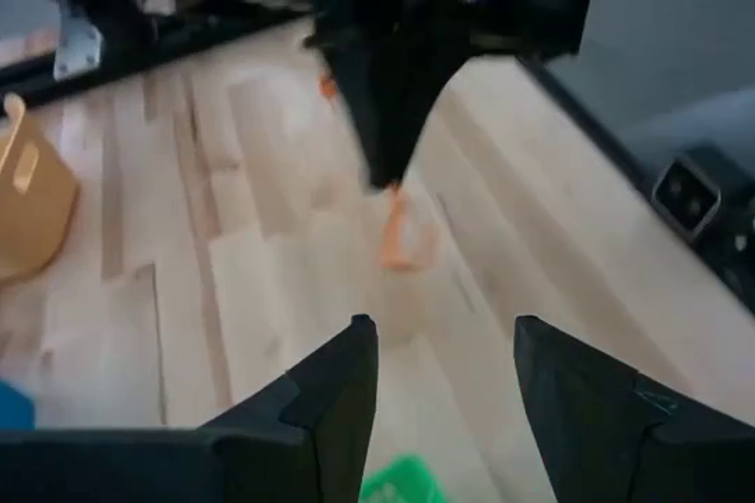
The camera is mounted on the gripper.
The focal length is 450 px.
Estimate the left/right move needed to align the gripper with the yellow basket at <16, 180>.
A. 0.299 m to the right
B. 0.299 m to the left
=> B. 0.299 m to the left
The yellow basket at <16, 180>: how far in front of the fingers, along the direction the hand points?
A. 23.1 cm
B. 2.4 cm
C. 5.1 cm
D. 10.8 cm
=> A. 23.1 cm
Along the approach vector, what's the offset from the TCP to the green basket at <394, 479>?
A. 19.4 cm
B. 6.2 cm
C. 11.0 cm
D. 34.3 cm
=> B. 6.2 cm
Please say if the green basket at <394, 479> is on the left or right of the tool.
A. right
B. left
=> B. left
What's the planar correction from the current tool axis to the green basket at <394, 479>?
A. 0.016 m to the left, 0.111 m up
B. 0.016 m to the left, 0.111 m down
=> B. 0.016 m to the left, 0.111 m down
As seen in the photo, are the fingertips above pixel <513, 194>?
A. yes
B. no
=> B. no
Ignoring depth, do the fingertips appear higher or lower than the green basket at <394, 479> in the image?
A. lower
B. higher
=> B. higher
